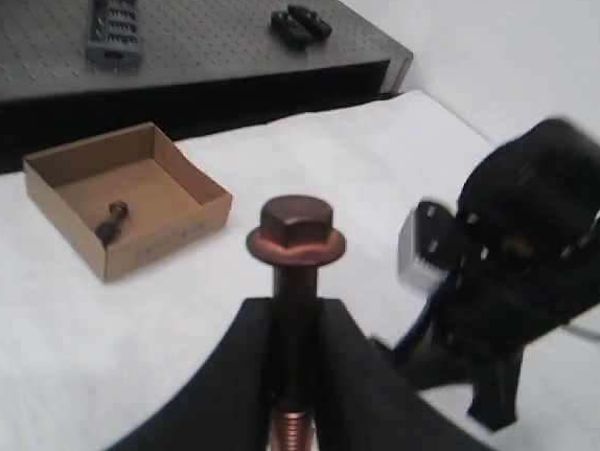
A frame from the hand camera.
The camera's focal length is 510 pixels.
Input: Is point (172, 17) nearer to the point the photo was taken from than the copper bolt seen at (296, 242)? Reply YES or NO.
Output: NO
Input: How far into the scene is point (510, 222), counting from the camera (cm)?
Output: 25.6 cm
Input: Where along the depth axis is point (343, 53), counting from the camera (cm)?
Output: 83.5 cm
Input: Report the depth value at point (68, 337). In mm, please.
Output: 413 mm
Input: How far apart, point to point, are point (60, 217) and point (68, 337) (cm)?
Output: 11.7 cm
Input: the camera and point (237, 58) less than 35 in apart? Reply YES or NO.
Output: YES
